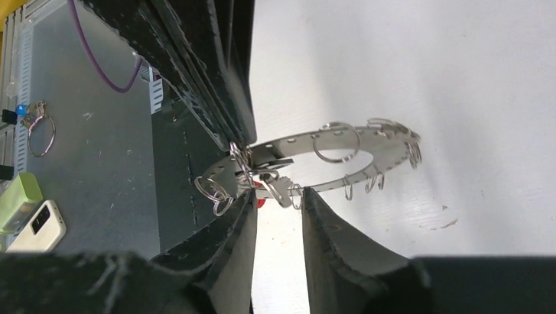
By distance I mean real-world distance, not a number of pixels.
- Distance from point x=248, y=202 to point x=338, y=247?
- 5.0 cm
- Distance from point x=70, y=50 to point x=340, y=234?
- 76.8 cm
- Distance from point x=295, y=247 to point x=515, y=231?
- 21.7 cm
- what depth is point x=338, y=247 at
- 8.2 cm
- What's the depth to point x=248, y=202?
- 12.4 cm
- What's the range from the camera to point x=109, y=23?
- 10.6 cm
